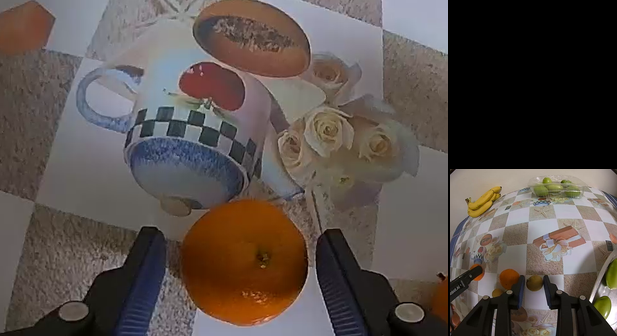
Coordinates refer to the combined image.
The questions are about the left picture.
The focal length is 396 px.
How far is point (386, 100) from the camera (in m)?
0.176
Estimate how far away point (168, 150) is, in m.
0.147
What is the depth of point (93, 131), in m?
0.144
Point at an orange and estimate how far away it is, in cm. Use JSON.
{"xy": [243, 261], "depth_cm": 10.5}
